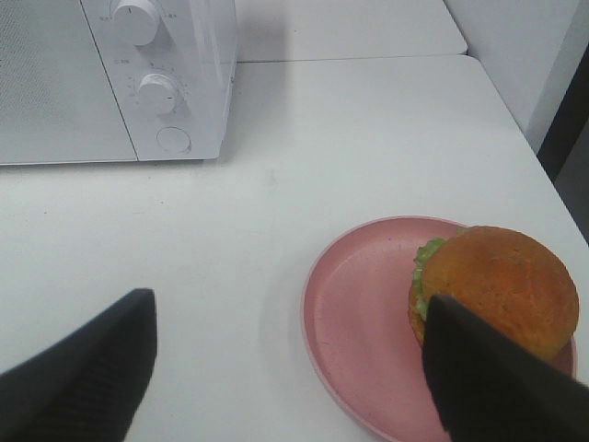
How do the burger at 502,281 and the round pink plate at 359,322 compare, which is closer to the camera?
A: the round pink plate
B: the burger
B
what depth is the spot at 224,319 at
A: 0.692m
B: 0.233m
C: 0.401m
C
Could you estimate how far the spot at 227,123 is from the camera?
A: 0.591m
B: 1.137m
A
Tell me the distance from the camera to the spot at 422,83.
A: 0.644m
B: 0.966m
A
